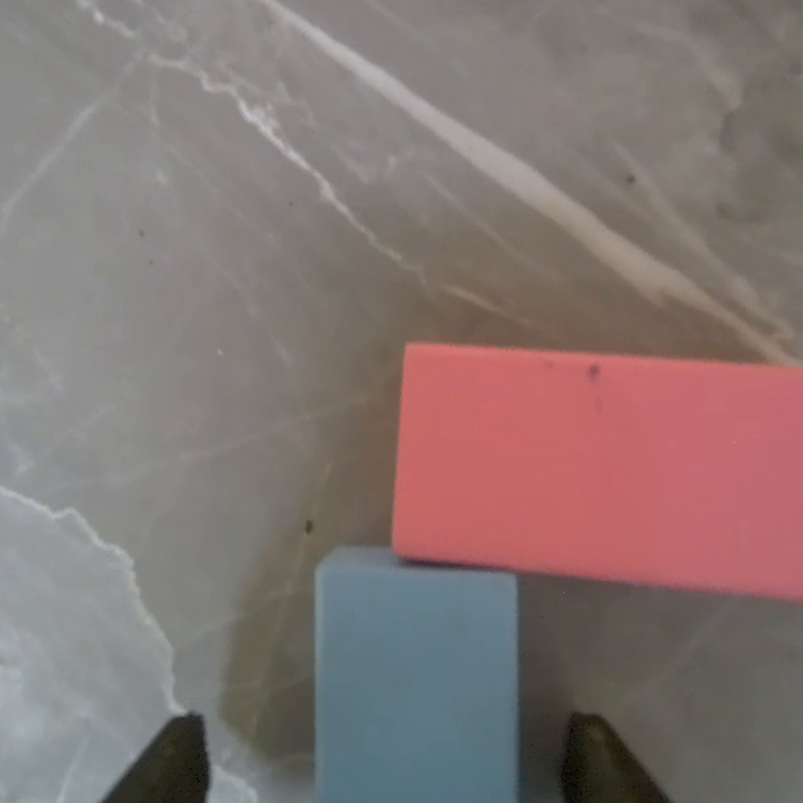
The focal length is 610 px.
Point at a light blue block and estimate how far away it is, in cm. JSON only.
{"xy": [418, 631], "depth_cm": 8.8}
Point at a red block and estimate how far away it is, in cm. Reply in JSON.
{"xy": [575, 464], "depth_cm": 8.5}
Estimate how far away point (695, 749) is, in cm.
9.6
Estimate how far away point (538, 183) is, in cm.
10.0
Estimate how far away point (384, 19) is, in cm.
10.4
